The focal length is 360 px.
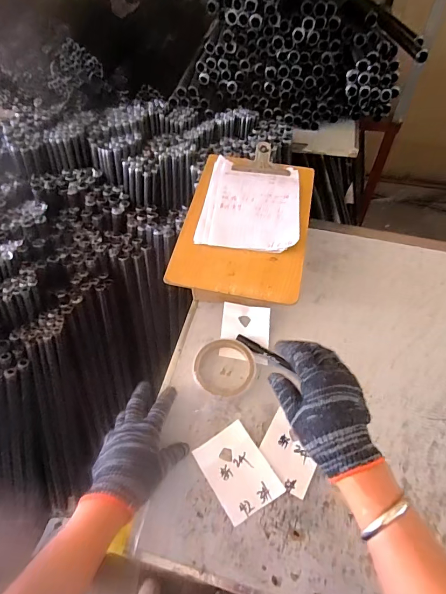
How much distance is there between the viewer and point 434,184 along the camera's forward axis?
6.510ft

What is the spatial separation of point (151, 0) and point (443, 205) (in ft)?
4.97

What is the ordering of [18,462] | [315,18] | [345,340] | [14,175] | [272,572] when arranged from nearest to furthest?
[272,572] < [345,340] < [315,18] < [18,462] < [14,175]

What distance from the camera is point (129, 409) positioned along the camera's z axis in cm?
48.3

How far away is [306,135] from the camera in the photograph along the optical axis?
844mm

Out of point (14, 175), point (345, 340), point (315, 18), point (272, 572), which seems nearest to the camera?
point (272, 572)

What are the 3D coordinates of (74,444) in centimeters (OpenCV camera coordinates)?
(-33.2, 32.9, 80.5)

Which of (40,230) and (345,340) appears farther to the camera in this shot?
(40,230)

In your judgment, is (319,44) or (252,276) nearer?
(252,276)

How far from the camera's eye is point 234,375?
552 millimetres

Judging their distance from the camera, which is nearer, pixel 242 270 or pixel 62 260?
pixel 242 270

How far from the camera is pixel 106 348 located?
825mm

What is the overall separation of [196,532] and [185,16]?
1.44 metres

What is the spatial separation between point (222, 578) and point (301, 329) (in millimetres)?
351

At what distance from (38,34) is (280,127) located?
0.60 metres

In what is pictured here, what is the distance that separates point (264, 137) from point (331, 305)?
42.6 cm

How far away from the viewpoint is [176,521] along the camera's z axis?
454 millimetres

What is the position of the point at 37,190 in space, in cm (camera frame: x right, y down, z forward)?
(-41.6, -23.9, 81.3)

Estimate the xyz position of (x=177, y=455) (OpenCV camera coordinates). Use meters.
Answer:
(-0.059, 0.207, 0.471)

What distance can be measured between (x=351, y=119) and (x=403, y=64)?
16.0cm

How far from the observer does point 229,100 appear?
0.87m

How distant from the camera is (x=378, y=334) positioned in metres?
0.59

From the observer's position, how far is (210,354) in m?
0.58
